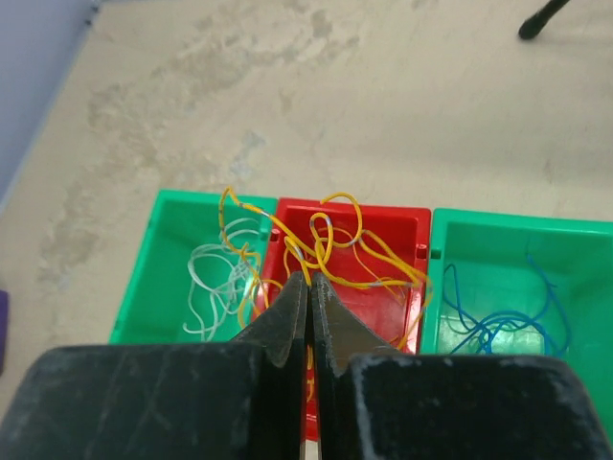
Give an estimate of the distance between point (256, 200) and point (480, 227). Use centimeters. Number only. 17.3
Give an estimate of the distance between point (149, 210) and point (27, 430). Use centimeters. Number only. 44.7
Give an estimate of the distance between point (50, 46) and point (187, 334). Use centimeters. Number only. 55.8
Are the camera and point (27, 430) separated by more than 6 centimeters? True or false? False.
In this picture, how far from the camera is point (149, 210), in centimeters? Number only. 44.0
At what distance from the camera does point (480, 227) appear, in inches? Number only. 10.2
